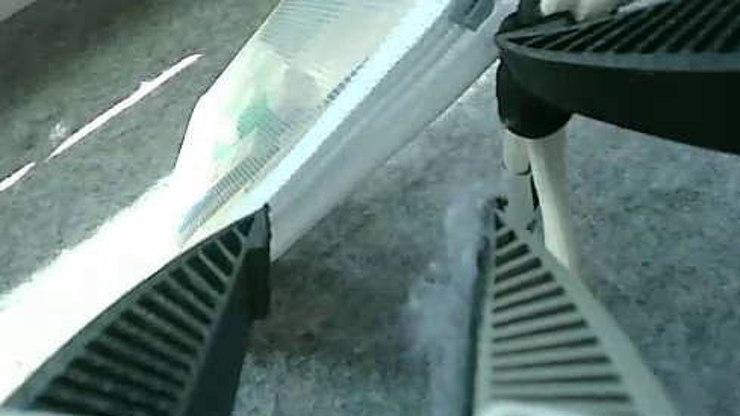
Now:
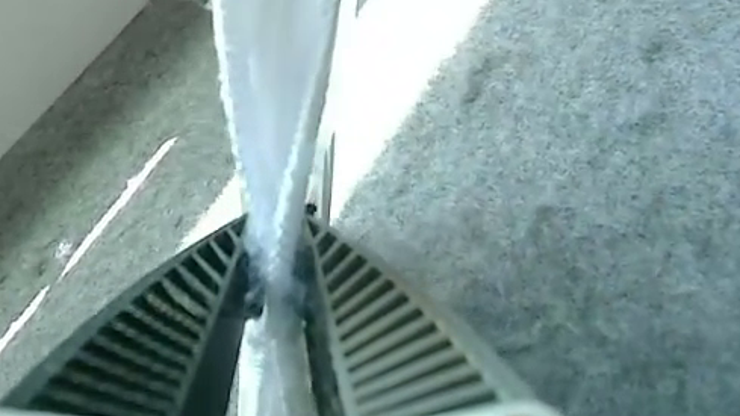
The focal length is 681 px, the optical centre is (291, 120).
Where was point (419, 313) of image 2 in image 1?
on the gripper
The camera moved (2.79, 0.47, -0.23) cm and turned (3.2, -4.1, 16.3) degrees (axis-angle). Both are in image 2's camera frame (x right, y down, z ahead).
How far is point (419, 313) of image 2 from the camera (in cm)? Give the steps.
Same point in image 1: it moves with the camera, so can't triangulate
Depth by eye ≈ 9.9 cm
